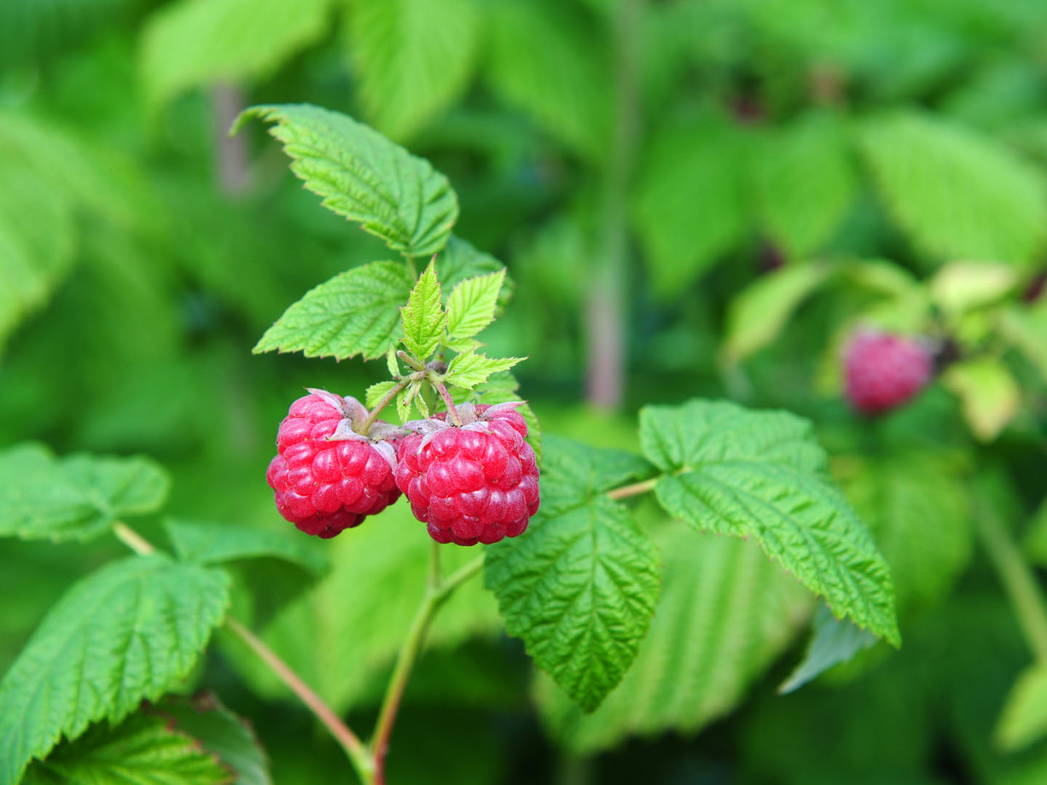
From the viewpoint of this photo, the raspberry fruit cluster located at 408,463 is 20.2 cm away.
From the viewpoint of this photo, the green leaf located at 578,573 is 21.8 cm away.
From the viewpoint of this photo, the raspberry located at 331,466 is 20.3 cm away.
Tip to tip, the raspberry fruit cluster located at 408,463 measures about 3.6 cm.
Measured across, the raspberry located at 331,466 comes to 1.8 cm.
